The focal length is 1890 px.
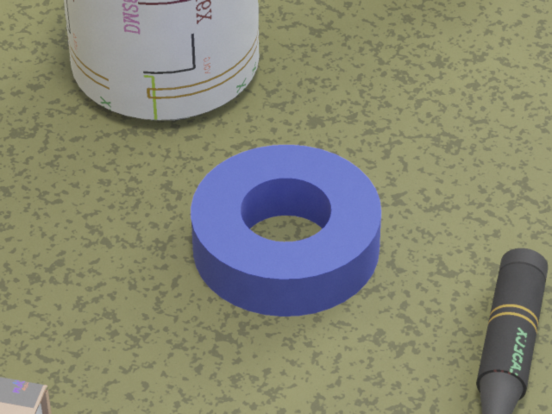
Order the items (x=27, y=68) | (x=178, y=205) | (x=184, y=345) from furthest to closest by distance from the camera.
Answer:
(x=27, y=68) → (x=178, y=205) → (x=184, y=345)

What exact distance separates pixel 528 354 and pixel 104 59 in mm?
197

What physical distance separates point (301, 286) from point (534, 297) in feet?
0.26

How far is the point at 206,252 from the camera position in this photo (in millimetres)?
652

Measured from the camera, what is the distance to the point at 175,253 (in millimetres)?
676

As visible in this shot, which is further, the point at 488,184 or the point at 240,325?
the point at 488,184

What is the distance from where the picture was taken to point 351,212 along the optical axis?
66.3 cm

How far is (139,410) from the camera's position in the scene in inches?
24.58

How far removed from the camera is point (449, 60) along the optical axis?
75.0 cm

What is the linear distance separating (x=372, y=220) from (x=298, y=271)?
0.116 feet

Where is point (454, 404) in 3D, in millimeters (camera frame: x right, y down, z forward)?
(59, 65, 626)

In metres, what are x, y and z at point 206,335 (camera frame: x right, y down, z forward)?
(-0.024, 0.044, 0.648)

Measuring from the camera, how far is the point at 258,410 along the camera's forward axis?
624mm

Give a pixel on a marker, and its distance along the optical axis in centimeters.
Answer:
(511, 330), 62.6 centimeters

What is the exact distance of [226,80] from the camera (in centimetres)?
71.6

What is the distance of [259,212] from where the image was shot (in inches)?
26.89

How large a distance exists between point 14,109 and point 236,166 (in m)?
0.10

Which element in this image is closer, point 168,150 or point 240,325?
point 240,325
